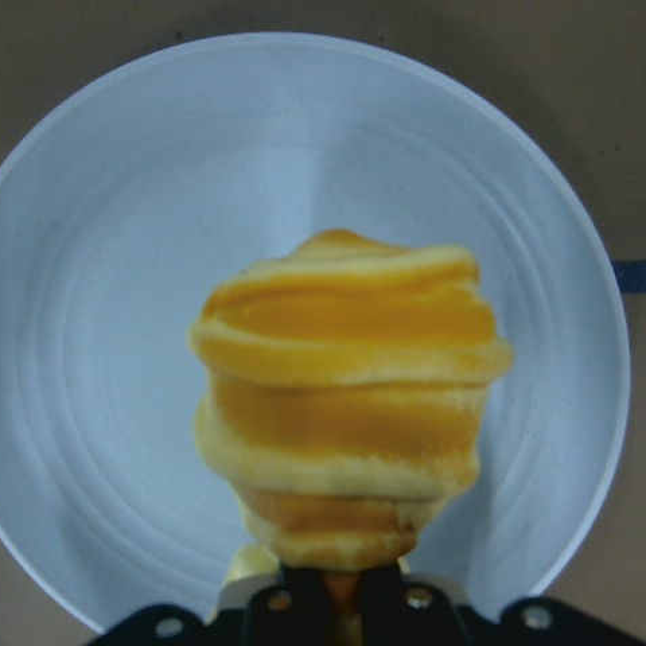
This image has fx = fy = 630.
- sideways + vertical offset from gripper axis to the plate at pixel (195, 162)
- left 3.8cm, up 10.2cm
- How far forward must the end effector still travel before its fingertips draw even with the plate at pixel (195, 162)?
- about 3.8cm
